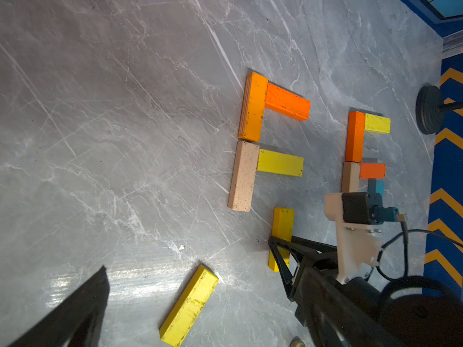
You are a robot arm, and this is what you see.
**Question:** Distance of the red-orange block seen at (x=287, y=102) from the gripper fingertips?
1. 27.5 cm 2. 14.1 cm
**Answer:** 1.

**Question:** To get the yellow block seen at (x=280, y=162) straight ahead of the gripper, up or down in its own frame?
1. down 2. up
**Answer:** 1.

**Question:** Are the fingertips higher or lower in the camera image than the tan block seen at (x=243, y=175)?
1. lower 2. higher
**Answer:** 1.

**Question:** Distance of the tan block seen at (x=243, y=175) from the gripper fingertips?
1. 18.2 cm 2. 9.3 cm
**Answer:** 1.

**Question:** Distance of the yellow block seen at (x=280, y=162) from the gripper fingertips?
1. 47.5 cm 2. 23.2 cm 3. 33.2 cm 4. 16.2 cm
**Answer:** 2.

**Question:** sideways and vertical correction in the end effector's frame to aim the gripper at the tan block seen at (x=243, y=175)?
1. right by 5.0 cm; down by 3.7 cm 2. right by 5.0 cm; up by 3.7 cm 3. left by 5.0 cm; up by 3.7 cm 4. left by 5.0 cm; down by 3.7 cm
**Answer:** 1.

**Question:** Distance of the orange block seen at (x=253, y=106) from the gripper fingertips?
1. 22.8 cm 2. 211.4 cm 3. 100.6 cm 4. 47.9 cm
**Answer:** 1.

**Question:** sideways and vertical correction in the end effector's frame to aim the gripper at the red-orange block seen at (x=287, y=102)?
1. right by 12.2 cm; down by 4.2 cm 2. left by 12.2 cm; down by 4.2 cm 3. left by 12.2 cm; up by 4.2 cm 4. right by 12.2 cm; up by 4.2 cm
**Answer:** 4.

